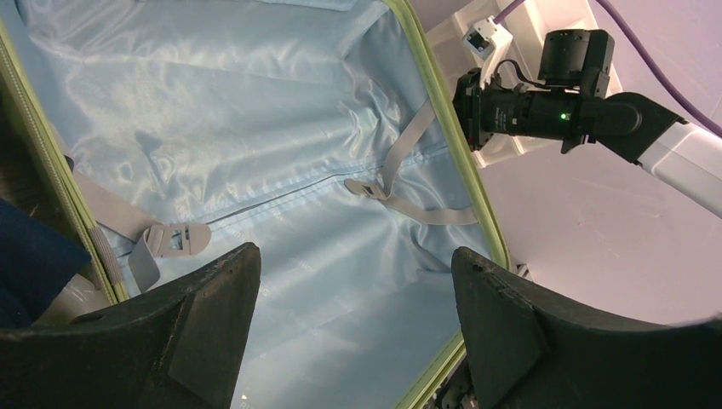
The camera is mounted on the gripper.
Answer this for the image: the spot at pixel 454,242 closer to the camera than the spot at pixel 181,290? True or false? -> False
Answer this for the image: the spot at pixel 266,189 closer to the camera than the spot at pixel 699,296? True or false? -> True
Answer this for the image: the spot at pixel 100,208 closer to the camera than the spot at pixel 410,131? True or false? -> True
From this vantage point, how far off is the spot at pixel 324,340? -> About 402 mm
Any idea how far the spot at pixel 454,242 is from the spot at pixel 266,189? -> About 264 mm
